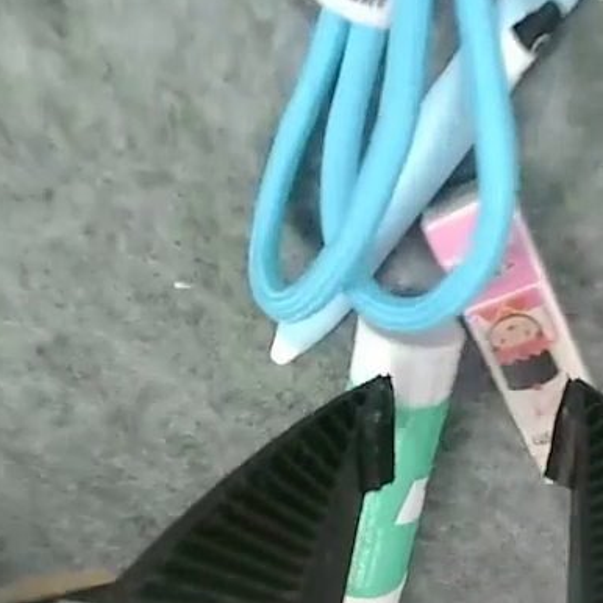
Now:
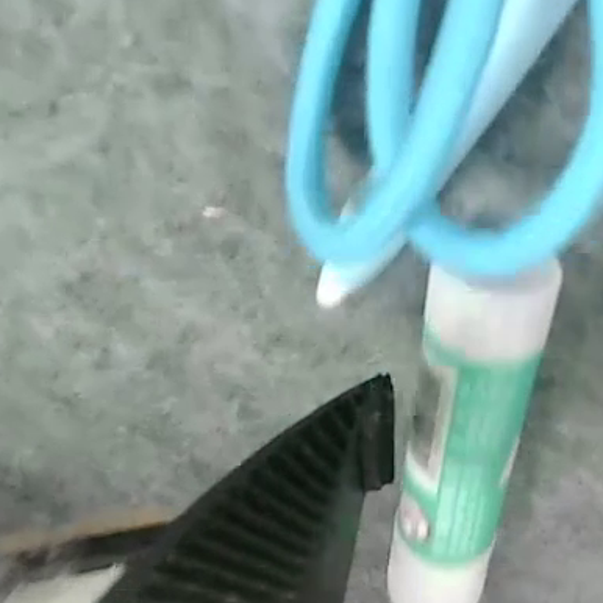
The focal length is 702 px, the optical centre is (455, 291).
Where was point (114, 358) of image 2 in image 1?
[74, 415]
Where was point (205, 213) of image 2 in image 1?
[175, 285]
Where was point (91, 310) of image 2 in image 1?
[59, 371]
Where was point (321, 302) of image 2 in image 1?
[273, 362]
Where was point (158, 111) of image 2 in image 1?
[142, 200]
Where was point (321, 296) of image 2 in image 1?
[274, 357]
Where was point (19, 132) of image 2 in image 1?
[15, 214]
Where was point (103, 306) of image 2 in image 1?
[72, 368]
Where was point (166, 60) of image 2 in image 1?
[153, 160]
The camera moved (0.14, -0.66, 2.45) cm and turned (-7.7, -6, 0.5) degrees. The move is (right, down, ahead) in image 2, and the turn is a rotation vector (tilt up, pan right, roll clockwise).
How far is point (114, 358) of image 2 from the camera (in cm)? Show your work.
Match in image 1: (74, 415)
Lens distortion: small
Without the rotation = (74, 415) rotated by (7.7, 6, -0.5) degrees = (170, 318)
Shift in x = 170 − 114 = 56 px
Pixels from centre = 170 − 455 = -285 px
Depth = (focal length × move right − pixels from centre × move ahead) / shift = (702 × 0.14 − (-285) × 2.45) / 56 = (98.28 − (-698.25)) / 56 = 796.53 / 56 = 14.2 cm
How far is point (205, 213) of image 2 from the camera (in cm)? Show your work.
Match in image 1: (175, 285)
Lens distortion: small
Without the rotation = (175, 285) rotated by (7.7, 6, -0.5) degrees = (254, 194)
Shift in x = 254 − 205 = 49 px
Pixels from centre = 254 − 455 = -201 px
Depth = (focal length × move right − pixels from centre × move ahead) / shift = (702 × 0.14 − (-201) × 2.45) / 49 = (98.28 − (-492.45)) / 49 = 590.73 / 49 = 12.1 cm
